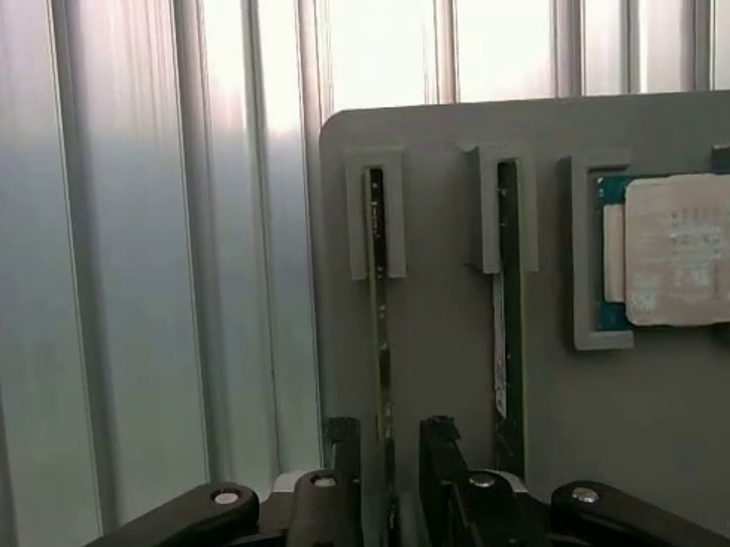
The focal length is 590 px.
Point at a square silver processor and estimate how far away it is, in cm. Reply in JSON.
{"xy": [693, 225], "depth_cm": 16.6}
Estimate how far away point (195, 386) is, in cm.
20.0
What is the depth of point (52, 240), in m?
0.197
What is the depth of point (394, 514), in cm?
17.8
